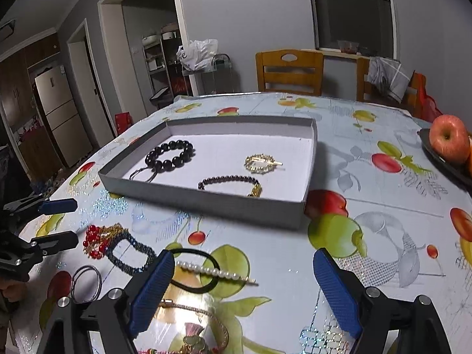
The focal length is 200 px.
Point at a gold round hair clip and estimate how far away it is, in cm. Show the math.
Position in the image: (257, 163)
Edges: (244, 163), (282, 163)
Apparent span = 282 - 244 = 38 px
Physical span ≈ 5.0 cm
Depth = focal length · physical span / apparent span = 200 · 5.0 / 38 = 26.3 cm
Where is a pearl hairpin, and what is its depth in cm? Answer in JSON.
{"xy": [188, 266], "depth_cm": 15.6}
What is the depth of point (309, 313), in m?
0.121
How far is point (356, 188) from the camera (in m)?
0.210
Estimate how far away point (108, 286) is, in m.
0.150
